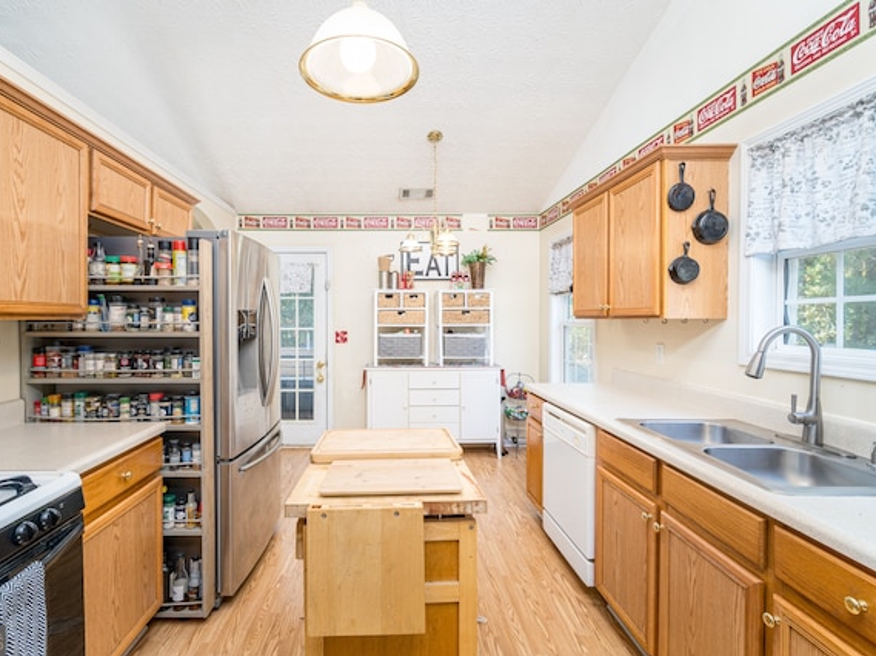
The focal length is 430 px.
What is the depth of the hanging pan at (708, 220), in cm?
203.5
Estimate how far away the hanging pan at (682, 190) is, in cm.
204.7
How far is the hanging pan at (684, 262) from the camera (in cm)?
205.7
